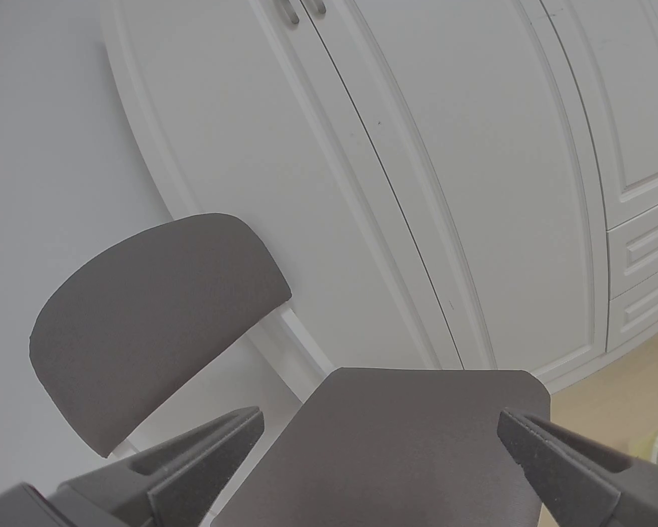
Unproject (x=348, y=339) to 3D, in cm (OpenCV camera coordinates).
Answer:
(3.6, 15.3, 51.3)

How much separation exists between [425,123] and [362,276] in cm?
27.7

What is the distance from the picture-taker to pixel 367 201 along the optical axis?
0.420m

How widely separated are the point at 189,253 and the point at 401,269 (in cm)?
34.0

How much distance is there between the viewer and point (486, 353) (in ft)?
1.569

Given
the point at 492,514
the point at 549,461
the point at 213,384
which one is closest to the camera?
the point at 549,461

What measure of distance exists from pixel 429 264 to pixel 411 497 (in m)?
0.354

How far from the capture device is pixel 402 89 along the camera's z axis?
1.159 ft

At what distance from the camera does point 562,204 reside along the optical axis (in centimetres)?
35.3

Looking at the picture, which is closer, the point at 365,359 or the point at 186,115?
the point at 186,115

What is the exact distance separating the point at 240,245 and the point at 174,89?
32.4cm

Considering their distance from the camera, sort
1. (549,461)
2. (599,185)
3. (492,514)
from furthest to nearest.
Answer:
(599,185) > (492,514) > (549,461)

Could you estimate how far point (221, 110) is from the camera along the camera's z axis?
1.339 feet

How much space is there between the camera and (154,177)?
466mm

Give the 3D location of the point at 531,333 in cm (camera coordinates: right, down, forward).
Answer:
(43.6, 14.9, 44.5)

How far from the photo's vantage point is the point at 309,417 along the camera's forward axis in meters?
0.377

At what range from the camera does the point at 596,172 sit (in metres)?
0.316

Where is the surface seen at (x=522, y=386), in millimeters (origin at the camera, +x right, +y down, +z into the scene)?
(219, 141, 227)

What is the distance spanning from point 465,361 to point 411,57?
590 mm

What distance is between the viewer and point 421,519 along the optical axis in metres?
0.161

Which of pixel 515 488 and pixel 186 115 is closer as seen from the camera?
pixel 515 488

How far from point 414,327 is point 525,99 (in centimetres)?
46.6

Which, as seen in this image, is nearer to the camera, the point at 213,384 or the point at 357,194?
the point at 357,194
